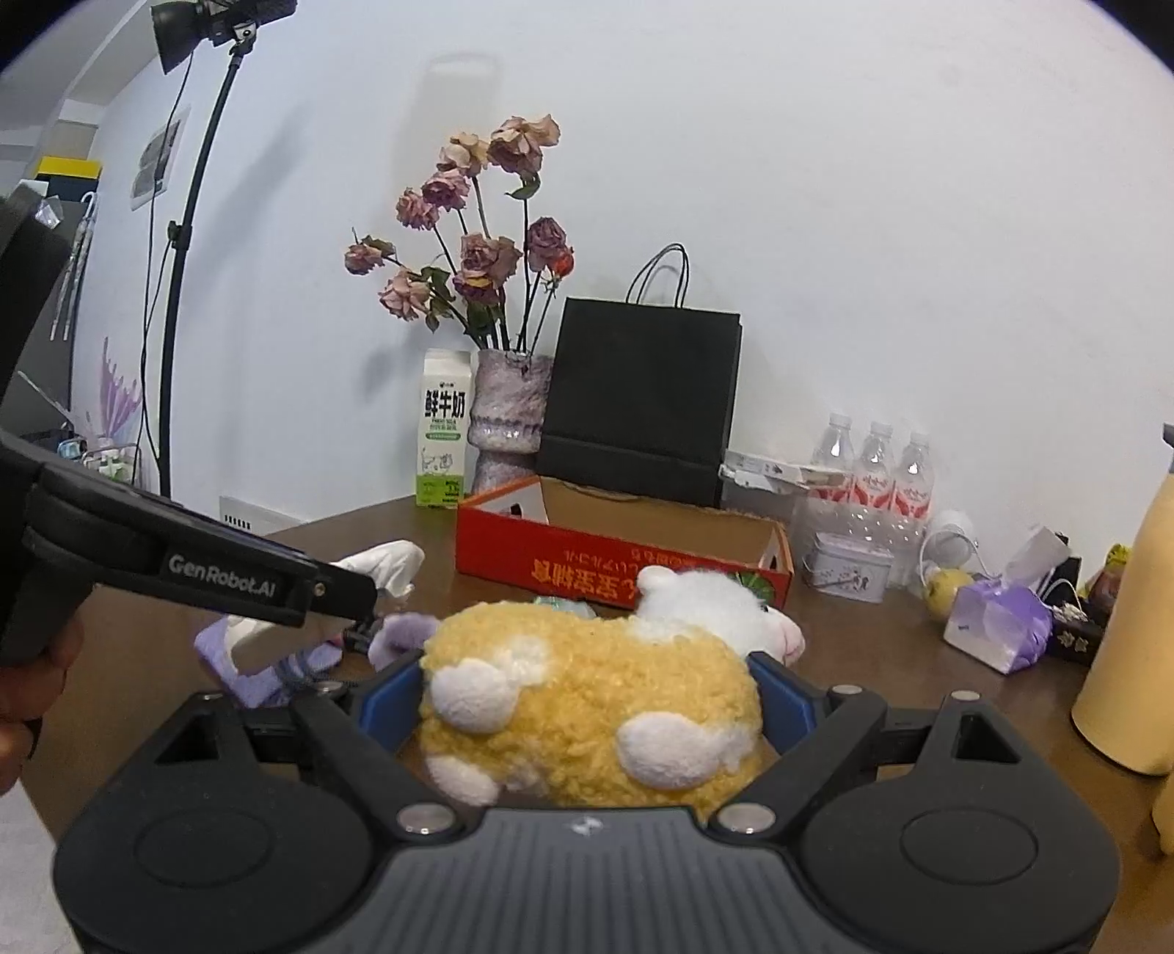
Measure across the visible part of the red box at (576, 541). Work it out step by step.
Actual span ≈ 32.8 cm
Edges: (457, 519), (789, 582)
Apparent span = √((789 - 457)² + (582 - 519)²) = 338 px
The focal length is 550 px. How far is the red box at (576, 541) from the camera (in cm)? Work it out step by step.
Distance = focal length · actual span / apparent span = 550 · 32.8 / 338 = 53.4 cm
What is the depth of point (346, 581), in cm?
16.4
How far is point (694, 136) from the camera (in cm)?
70.8
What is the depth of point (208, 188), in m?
1.099
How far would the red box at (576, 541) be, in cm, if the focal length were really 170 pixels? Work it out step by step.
Distance = focal length · actual span / apparent span = 170 · 32.8 / 338 = 16.5 cm
